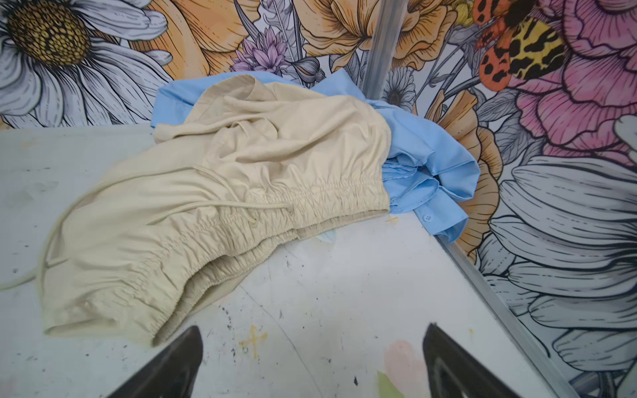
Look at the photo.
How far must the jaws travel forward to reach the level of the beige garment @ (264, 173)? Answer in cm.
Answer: About 18.3cm.
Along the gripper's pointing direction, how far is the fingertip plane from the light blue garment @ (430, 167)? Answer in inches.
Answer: About 10.0in.
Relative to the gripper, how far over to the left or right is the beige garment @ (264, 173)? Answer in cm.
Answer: Left by 5.3cm.
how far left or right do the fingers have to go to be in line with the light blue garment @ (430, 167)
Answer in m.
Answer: Right by 0.177m.
